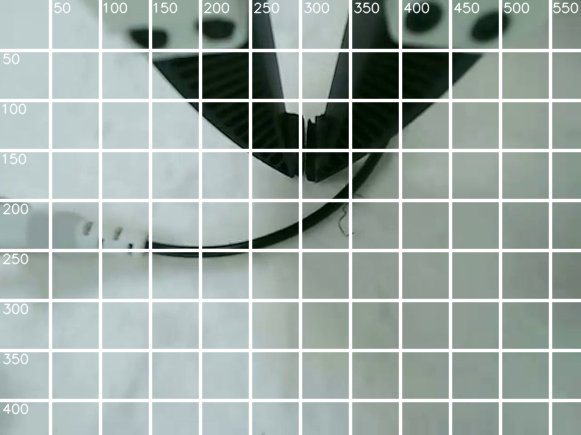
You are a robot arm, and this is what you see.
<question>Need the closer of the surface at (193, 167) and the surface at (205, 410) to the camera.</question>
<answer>the surface at (205, 410)</answer>
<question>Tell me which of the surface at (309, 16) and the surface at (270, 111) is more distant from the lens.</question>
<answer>the surface at (309, 16)</answer>
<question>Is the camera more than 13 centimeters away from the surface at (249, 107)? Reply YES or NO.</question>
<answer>NO</answer>
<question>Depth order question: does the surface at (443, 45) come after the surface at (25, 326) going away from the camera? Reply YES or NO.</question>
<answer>NO</answer>
